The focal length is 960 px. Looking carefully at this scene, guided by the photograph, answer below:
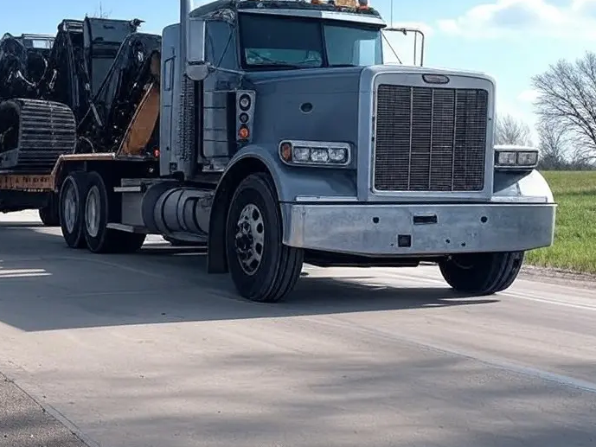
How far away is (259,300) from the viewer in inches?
359

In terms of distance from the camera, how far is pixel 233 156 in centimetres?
980

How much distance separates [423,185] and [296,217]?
4.45 feet

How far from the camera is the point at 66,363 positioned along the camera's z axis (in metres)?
6.29

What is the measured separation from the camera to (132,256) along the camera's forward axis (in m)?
14.1

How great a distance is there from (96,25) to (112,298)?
817cm

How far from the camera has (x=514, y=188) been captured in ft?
31.1

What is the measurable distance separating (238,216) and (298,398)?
4221 mm

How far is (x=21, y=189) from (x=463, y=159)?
10.7m

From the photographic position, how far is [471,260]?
1017cm

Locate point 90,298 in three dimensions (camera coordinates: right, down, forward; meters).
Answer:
(-2.01, 0.73, 9.28)

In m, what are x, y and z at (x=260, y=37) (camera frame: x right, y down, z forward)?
(-0.40, -2.03, 10.44)

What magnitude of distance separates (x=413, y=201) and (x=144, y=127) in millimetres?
5791

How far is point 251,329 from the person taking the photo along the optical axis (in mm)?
7656

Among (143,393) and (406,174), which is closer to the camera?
(143,393)

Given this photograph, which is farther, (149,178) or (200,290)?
(149,178)

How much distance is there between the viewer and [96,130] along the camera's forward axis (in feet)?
52.2

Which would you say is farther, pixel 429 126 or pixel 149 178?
pixel 149 178

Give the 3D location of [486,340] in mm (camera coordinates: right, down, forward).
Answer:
(1415, 876, 7342)

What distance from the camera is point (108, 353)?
21.8ft

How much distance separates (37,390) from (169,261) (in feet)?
25.8

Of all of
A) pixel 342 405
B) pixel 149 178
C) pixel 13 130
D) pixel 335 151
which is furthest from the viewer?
pixel 13 130

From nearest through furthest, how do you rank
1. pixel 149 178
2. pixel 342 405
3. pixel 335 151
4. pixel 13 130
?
pixel 342 405 → pixel 335 151 → pixel 149 178 → pixel 13 130
